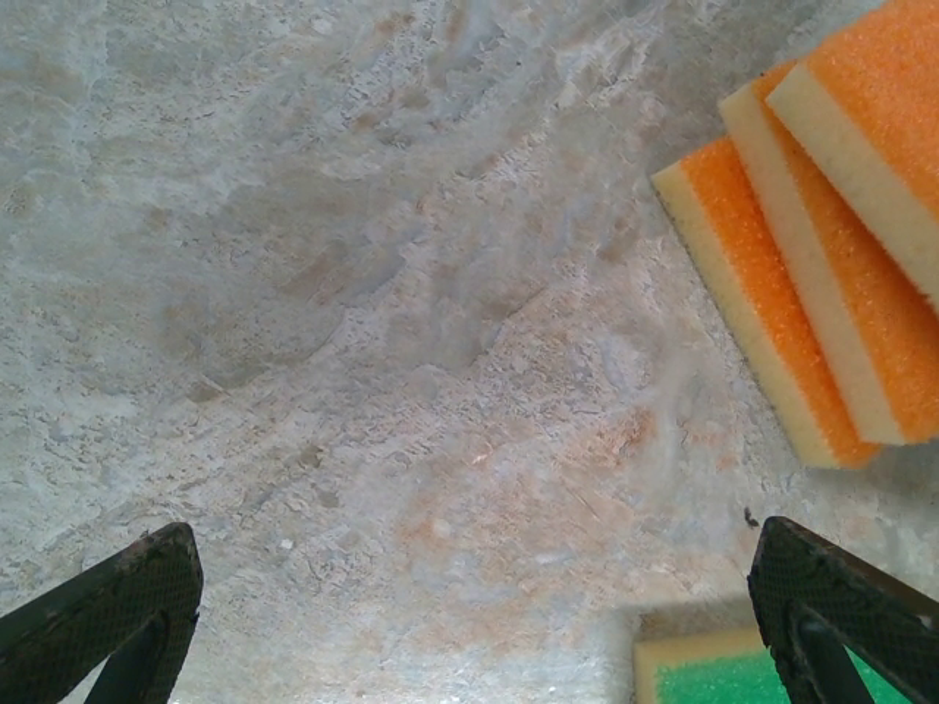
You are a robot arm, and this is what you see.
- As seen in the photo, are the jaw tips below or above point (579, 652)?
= above
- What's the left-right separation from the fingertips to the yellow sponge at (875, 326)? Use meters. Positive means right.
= +0.119
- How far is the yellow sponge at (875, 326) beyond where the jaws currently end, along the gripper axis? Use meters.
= 0.085
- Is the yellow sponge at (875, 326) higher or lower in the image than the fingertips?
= higher
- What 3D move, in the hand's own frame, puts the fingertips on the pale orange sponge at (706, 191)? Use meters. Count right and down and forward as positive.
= (+0.074, -0.036, +0.115)
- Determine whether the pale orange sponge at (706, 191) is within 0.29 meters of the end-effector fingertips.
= yes
